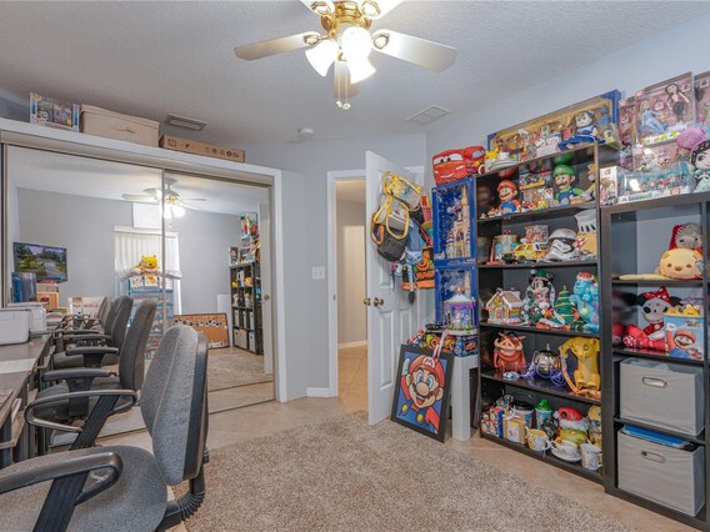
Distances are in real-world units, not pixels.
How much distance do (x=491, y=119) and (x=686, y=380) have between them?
2074 mm

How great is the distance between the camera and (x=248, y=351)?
3539 mm

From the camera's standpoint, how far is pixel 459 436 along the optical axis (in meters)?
2.56

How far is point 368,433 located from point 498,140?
232 centimetres

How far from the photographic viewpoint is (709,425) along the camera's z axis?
1.72m

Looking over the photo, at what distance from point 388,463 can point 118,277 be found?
7.52 feet

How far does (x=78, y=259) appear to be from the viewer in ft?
8.61

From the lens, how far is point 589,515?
177 cm

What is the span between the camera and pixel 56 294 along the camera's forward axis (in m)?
2.58

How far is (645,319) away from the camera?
209 cm

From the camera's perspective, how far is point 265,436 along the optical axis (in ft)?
8.54

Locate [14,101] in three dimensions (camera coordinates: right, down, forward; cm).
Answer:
(-236, -114, 256)

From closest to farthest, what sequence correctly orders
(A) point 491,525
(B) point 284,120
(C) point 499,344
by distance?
(A) point 491,525, (C) point 499,344, (B) point 284,120

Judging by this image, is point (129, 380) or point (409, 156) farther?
point (409, 156)

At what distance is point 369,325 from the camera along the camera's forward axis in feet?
9.00

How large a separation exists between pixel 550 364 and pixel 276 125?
8.95 ft

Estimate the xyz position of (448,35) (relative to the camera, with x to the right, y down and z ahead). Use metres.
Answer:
(0.51, -1.26, 2.10)

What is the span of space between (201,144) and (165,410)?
2.55 m

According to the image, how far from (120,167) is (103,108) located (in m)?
0.48

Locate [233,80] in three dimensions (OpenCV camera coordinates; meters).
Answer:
(-0.80, -1.22, 2.47)

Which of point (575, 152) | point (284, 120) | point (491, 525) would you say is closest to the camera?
point (491, 525)

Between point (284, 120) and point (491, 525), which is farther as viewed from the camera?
point (284, 120)

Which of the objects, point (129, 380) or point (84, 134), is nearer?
point (129, 380)
